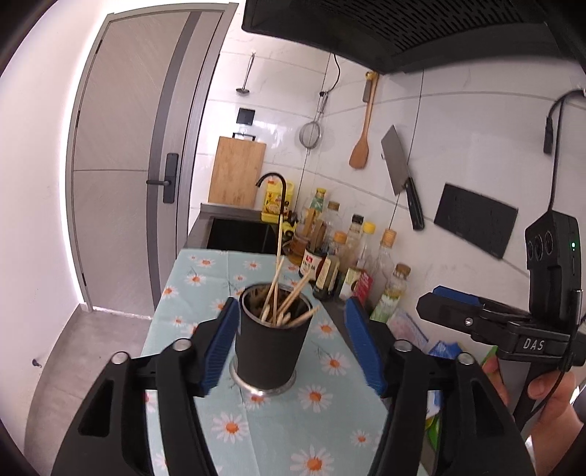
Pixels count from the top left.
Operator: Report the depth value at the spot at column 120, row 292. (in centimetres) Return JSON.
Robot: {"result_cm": 123}
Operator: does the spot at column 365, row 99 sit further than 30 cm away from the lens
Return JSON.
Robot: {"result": true}
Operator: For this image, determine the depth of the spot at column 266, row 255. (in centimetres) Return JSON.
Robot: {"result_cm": 82}
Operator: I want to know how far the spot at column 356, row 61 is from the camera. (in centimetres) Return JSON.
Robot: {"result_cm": 49}
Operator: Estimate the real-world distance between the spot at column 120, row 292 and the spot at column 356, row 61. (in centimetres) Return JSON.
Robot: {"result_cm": 182}
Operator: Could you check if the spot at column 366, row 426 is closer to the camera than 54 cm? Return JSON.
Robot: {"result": true}
